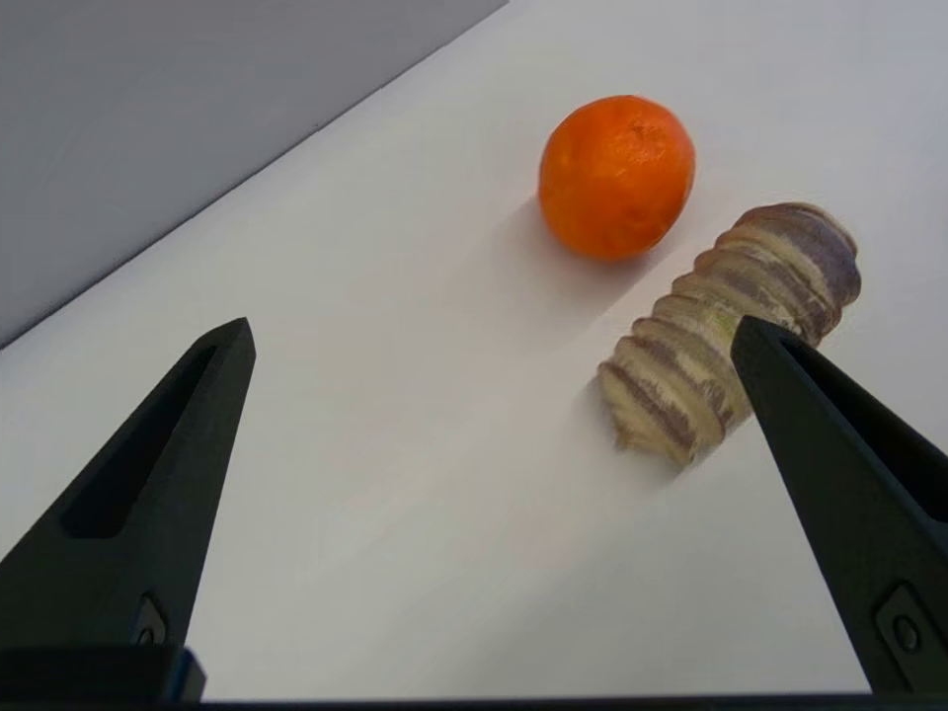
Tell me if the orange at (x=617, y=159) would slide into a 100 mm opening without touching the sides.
Yes
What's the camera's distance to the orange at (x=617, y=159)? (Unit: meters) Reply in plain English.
The orange at (x=617, y=159) appears at a camera distance of 0.29 m.
